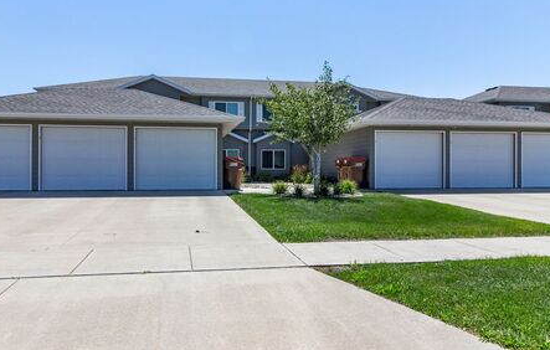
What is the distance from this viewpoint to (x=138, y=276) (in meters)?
4.96

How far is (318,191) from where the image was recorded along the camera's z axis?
13736 millimetres

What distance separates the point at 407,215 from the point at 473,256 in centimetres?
368

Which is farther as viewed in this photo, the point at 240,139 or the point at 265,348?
the point at 240,139

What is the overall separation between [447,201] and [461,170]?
5795 mm

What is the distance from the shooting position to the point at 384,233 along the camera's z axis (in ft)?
26.2

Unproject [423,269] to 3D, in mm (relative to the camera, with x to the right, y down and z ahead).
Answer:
(1967, 1265, 5608)

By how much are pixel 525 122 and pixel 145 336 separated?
20175mm

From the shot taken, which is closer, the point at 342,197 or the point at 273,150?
the point at 342,197

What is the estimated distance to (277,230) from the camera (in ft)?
26.5

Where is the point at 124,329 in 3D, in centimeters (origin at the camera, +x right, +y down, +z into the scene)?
(-134, 138, 346)

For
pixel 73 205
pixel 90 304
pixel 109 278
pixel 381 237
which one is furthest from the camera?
pixel 73 205

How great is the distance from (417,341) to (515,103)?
1480 inches

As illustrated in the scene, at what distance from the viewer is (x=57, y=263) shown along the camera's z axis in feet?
17.6

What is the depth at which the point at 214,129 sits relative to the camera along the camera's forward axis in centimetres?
1637

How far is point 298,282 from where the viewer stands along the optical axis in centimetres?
497

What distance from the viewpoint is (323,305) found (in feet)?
13.9

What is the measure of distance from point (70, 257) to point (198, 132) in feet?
36.1

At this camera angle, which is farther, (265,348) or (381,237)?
(381,237)

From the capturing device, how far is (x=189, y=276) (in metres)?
5.05

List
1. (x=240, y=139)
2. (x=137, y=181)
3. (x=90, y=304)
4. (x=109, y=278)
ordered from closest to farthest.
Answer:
(x=90, y=304) → (x=109, y=278) → (x=137, y=181) → (x=240, y=139)

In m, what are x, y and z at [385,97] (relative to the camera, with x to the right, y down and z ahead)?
(7.99, -5.72, 30.08)

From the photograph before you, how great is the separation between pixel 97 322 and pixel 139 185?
12.8 meters
